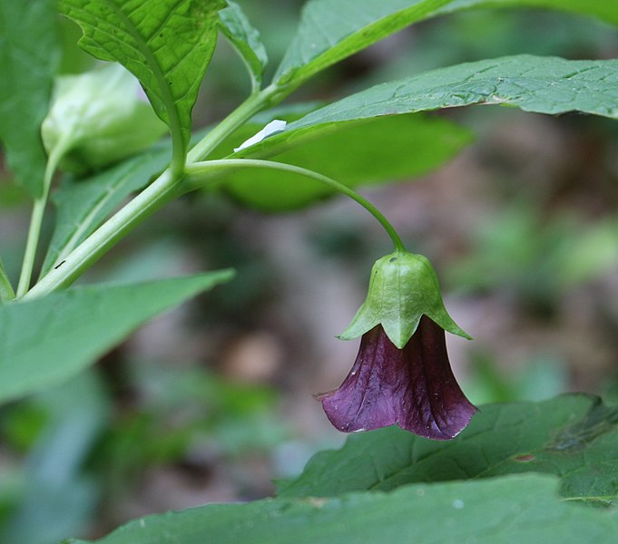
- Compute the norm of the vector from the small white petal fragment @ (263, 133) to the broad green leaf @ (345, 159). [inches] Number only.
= 2.5
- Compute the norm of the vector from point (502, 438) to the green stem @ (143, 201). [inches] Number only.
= 2.3
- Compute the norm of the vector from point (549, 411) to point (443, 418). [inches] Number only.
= 0.8
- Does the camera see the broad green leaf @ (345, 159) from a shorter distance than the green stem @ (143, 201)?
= No.
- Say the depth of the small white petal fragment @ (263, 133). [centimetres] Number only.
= 16.8
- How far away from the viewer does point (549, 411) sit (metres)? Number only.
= 0.182
